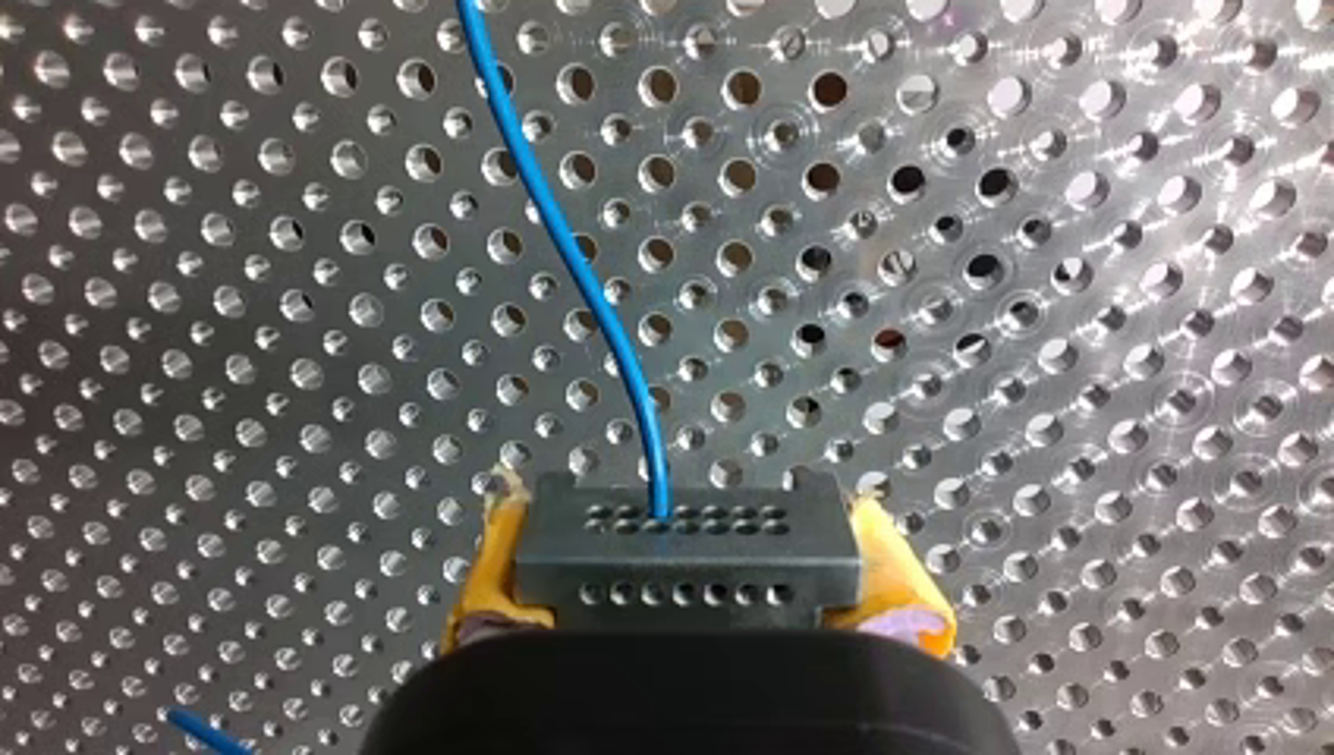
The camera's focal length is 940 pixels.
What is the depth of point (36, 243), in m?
0.268
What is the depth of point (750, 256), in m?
0.239
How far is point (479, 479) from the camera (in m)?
0.276
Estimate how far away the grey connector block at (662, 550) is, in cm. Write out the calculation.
Actual size ~ 4.0 cm
Endpoints: (517, 550), (857, 550)
Apparent size = 857 - 517 = 340 px
Depth = focal length * actual size / apparent size = 940 * 4.0 / 340 = 11.1 cm
